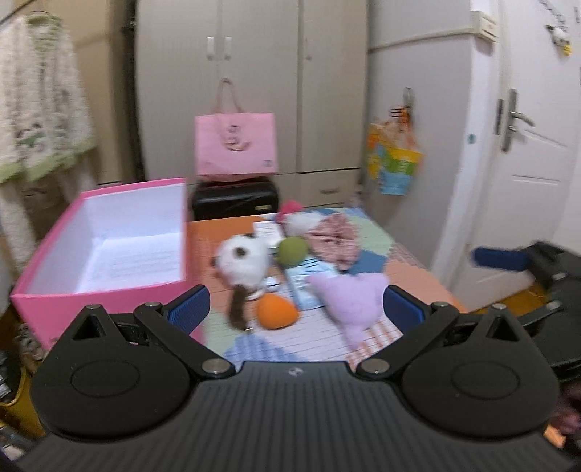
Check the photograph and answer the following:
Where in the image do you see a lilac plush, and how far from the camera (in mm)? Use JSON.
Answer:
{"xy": [354, 299], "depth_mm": 301}

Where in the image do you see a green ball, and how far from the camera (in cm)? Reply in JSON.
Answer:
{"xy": [292, 250], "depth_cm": 37.4}

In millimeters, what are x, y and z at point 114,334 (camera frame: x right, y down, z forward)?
(-54, 33, 64)

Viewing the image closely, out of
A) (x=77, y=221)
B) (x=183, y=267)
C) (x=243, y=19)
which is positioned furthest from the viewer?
(x=243, y=19)

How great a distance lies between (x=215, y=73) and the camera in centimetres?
95.2

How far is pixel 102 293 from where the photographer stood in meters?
0.185

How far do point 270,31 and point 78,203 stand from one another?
100.3cm

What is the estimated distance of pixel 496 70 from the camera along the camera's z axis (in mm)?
581

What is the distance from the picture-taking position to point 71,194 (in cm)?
93.1

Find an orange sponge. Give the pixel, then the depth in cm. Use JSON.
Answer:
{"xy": [276, 312], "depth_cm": 29.5}

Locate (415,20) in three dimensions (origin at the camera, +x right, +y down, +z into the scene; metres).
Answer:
(0.474, -0.792, 0.757)

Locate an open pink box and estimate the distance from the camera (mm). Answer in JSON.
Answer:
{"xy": [105, 250], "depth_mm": 408}

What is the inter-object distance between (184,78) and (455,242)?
4.042ft

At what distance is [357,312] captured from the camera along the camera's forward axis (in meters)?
0.294

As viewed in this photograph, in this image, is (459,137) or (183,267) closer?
(183,267)

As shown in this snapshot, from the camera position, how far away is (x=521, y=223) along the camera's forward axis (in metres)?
0.885

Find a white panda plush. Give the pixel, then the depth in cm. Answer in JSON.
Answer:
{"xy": [243, 259], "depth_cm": 33.7}

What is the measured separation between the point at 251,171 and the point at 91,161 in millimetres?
812

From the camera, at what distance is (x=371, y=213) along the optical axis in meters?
1.349

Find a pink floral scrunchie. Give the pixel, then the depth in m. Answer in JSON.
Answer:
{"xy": [334, 239], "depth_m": 0.403}

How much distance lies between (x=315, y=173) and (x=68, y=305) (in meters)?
1.230

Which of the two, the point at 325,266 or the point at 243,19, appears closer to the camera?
the point at 325,266

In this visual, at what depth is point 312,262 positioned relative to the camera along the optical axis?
15.50 inches
